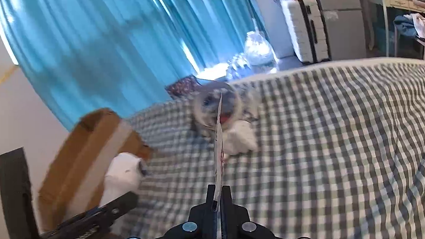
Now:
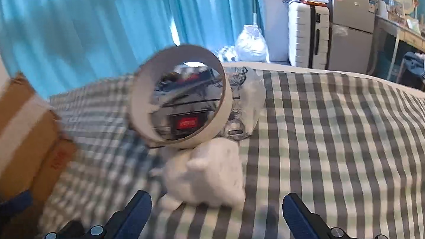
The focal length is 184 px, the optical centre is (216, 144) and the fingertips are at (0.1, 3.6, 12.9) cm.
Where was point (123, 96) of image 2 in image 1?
[178, 113]
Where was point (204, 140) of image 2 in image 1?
[233, 122]
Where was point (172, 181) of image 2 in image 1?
[223, 144]
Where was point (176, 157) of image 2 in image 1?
[221, 134]
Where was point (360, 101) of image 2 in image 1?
[317, 84]
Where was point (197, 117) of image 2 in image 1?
[227, 115]
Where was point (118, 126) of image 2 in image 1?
[181, 131]
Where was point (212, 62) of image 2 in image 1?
[225, 85]
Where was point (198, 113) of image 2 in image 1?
[227, 113]
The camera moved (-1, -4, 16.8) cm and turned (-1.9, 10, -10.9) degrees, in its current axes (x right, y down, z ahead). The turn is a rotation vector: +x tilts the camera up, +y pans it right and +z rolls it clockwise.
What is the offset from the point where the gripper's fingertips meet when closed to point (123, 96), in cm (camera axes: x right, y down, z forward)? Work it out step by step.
Match in image 1: (178, 113)
Lens distortion: too large to triangulate
Depth by eye ≈ 24.6 cm
Right of the camera ≈ -14.1 cm
Down from the camera ≈ -7.2 cm
Offset = (right, down, depth) - fingertips = (-14.1, -7.2, 24.6) - (0.1, 3.6, 12.9) = (-14.2, -10.8, 11.7) cm
Between the fingers? no
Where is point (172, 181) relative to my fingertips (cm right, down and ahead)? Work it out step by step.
Match in image 1: (223, 144)
Lens distortion: small
Without the rotation = (223, 144) rotated by (1.9, -10, 10.9) degrees = (191, 136)
Shift in y = 136 - 181 = -45 px
Pixels from centre = 136 - 144 = -8 px
Depth = (focal length · move down - pixels from centre · move ahead) / shift = (184 · (-4) - (-8) · 16.8) / (-45) = (-736 - (-134.4)) / (-45) = -601.6 / (-45) = 13.4 cm
Right of the camera ≈ -3.4 cm
Down from the camera ≈ 2.8 cm
Offset = (right, down, depth) - fingertips = (-3.4, 2.8, 13.4) - (0.1, 3.6, 12.9) = (-3.5, -0.8, 0.5) cm
Between the fingers? maybe
